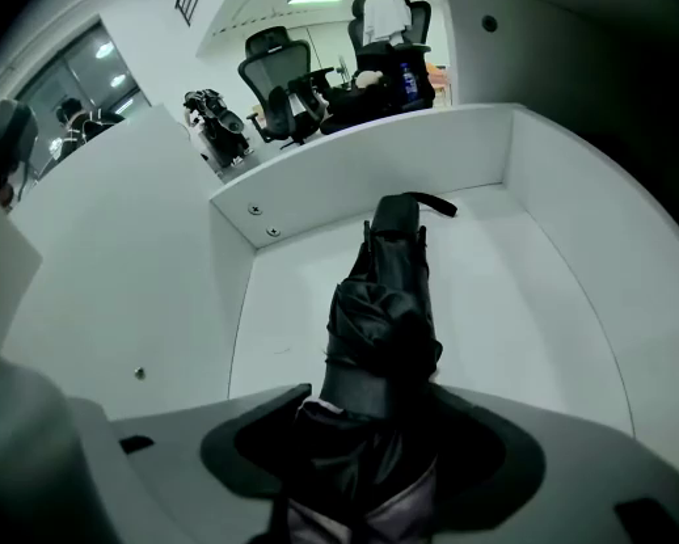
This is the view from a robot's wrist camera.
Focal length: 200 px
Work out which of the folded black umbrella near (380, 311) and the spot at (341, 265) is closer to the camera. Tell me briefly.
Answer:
The folded black umbrella near (380, 311), by the look of it.
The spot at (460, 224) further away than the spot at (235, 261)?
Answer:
no
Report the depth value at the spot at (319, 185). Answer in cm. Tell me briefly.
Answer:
I'd say 16.6 cm.
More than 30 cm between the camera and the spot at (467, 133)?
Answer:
no
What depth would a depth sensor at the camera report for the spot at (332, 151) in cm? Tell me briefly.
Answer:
It's about 14.6 cm away.
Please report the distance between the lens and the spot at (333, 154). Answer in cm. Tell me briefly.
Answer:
Estimated at 14.7 cm.
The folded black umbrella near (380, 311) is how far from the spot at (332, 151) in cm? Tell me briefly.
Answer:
Around 12.8 cm, point to point.
